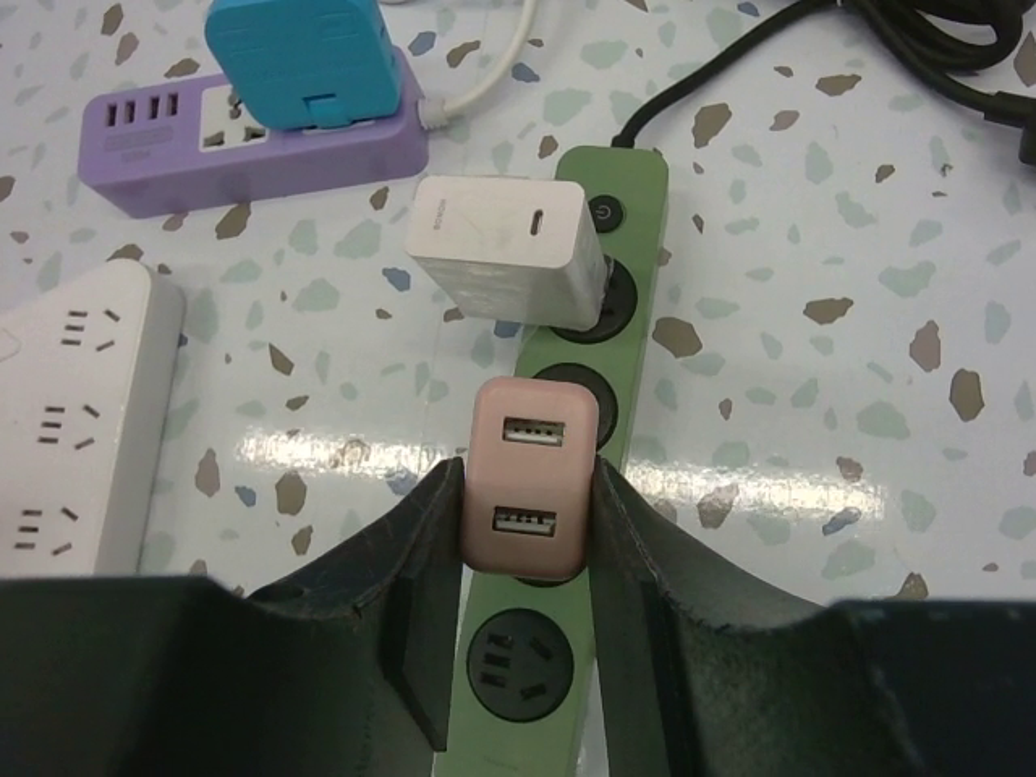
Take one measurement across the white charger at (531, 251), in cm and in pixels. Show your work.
Real size ≈ 6.6 cm
Endpoints: (405, 242), (603, 257)
Size in pixels = √((603 - 405)² + (257 - 242)²) = 199 px
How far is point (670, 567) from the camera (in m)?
0.085
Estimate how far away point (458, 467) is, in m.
0.137
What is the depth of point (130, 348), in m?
0.264
